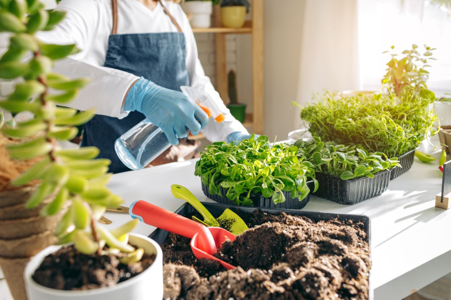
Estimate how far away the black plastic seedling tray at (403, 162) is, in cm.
106.7
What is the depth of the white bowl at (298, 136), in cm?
134.1
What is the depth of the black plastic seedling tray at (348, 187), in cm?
87.6
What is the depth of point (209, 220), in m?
0.73
